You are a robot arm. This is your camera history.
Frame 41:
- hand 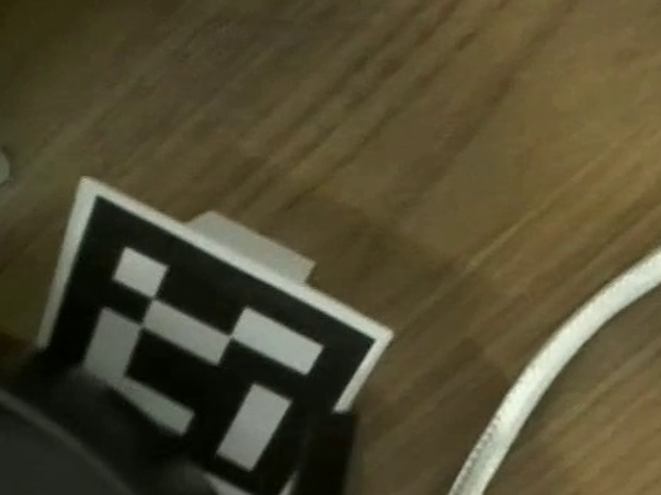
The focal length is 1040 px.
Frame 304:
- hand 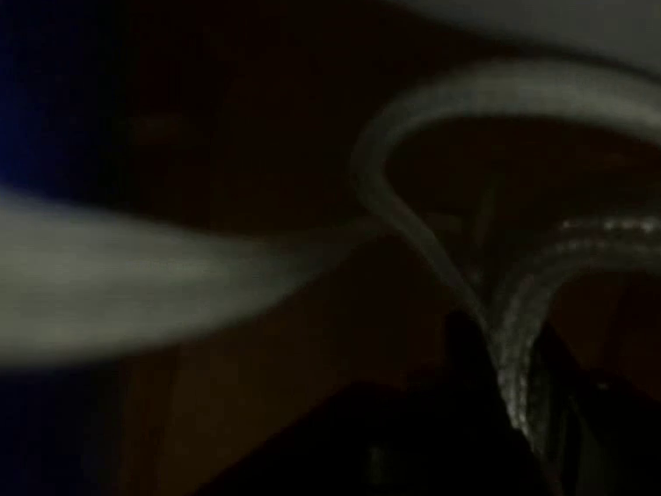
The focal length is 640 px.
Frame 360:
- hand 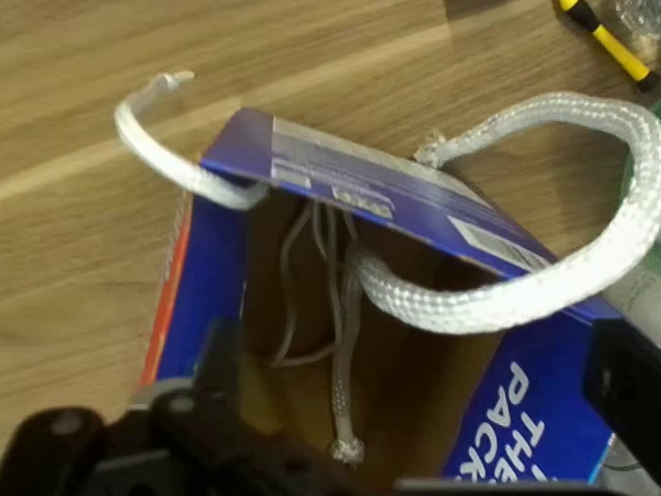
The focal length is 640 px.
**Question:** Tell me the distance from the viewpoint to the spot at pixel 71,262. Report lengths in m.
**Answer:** About 0.433 m

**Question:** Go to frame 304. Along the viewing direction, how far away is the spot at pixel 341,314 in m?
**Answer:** About 0.259 m

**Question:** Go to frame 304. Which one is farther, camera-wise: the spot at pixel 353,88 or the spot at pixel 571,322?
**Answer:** The spot at pixel 571,322

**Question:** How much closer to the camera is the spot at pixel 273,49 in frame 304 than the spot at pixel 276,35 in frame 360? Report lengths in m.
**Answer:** 0.168 m

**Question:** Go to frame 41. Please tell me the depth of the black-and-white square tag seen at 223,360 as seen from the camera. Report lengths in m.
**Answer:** About 0.221 m

